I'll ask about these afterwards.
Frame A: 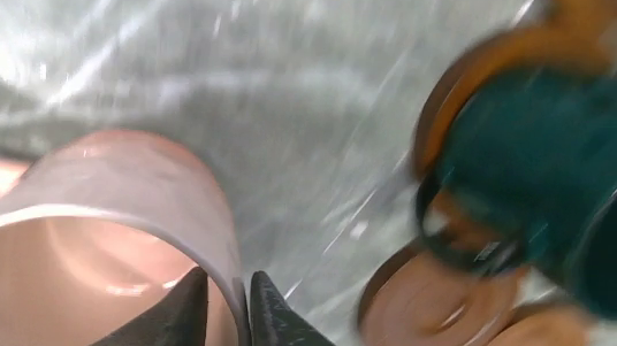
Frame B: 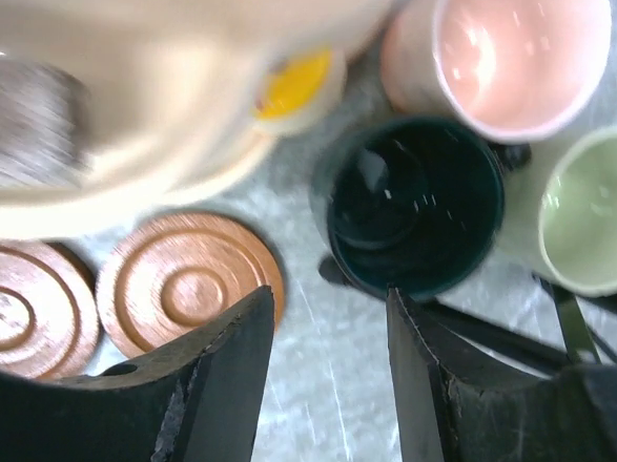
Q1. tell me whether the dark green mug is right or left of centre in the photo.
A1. right

